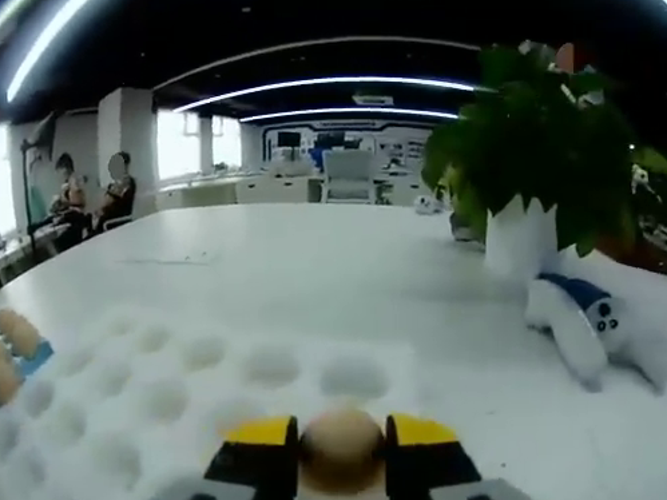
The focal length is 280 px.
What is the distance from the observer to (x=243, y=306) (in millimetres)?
307

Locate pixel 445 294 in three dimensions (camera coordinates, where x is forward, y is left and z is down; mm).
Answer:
(327, -139, 53)

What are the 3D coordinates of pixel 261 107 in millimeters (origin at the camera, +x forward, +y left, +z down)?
(6349, 1823, -3665)

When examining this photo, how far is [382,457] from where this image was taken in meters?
0.082

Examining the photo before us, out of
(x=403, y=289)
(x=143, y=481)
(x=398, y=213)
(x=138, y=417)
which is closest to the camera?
(x=143, y=481)

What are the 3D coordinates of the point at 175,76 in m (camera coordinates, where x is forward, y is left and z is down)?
(3.486, 2.596, -2.981)

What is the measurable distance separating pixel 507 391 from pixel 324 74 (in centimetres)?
524.2

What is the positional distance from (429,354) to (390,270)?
192 millimetres

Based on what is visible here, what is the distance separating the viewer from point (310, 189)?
104.65 inches

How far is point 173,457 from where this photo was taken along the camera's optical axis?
8.7 centimetres

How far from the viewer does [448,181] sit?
0.345 metres

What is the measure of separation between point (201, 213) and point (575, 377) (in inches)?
42.22

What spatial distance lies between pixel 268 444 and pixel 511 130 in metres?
0.340

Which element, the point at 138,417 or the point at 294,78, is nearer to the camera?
the point at 138,417

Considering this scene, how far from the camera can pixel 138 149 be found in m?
3.611

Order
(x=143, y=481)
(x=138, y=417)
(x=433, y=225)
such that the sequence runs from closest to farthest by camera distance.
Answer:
(x=143, y=481) < (x=138, y=417) < (x=433, y=225)

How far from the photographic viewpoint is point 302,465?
3.17 inches

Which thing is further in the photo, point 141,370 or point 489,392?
point 489,392

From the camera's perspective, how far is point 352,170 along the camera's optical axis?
98.72 inches

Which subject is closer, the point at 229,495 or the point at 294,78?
the point at 229,495

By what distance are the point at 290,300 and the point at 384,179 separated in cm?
241.2

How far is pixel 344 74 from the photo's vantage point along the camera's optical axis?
4.264 metres

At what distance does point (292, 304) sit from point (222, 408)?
7.60 inches
